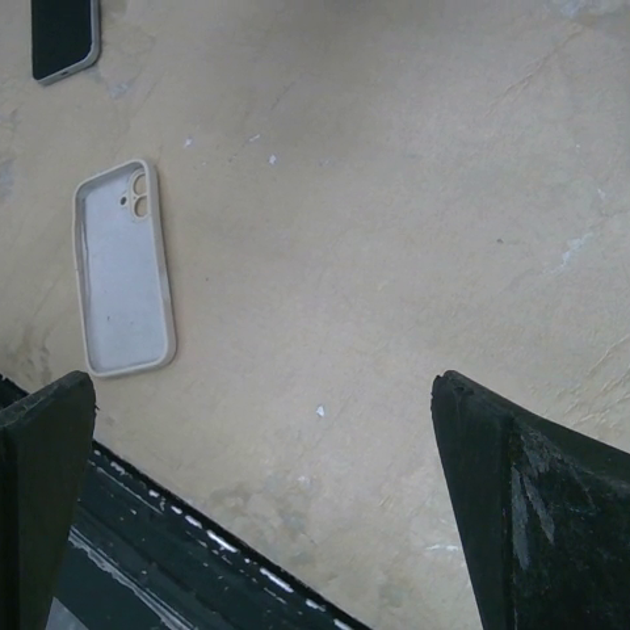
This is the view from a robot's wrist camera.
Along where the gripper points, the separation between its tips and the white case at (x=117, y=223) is 24.2 cm.
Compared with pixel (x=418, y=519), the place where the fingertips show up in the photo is higher.
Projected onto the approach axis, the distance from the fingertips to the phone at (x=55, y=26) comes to 40.3 cm.
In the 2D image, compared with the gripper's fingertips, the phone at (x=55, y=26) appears higher.
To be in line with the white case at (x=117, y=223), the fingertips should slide 11.2 cm left.
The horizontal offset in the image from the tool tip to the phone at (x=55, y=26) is 17.5 cm left.
